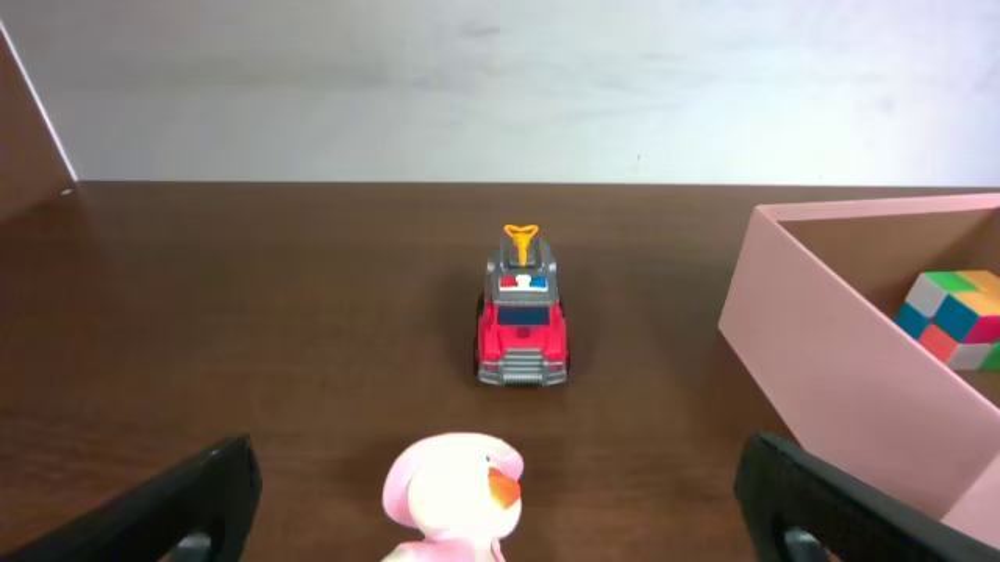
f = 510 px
Q1. In the left-right direction, how far is the toy truck from the fingers? Tell me briefly.
A1. Probably 1.3 cm right.

Q2. what correction lines the end effector up with the pink duck toy? horizontal and vertical
Tell me briefly.
A2. Just 2.1 cm left and 11.3 cm down.

Q3. How far are the pincers' tips from the small multicoloured cube? Tell me briefly.
A3. Close to 39.1 cm.

Q4. Could you estimate how far the toy truck is from the camera? Answer in a sentence.
A4. It's about 32.4 cm away.

Q5. how far in front of the tool tip is the pink duck toy, along the approach
Answer in a sentence.
A5. I'd say 9.4 cm.

